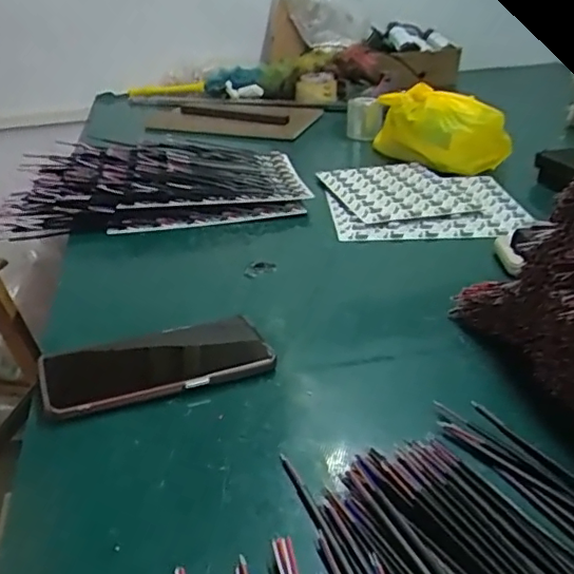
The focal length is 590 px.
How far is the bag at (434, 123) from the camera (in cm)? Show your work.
Endpoints: (377, 101), (511, 139)
Physical size: about 20.8 cm
Size in the image = sqrt((511 - 377)^2 + (139 - 101)^2) = 139 px
Distance from the camera = focal length * physical size / size in the image = 590 * 20.8 / 139 = 88.3 cm
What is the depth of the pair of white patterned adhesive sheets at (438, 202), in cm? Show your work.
Endpoints: (330, 215), (527, 210)
Physical size: about 25.3 cm
Size in the image = sqrt((527 - 330)^2 + (215 - 210)^2) = 197 px
Distance from the camera = focal length * physical size / size in the image = 590 * 25.3 / 197 = 75.8 cm
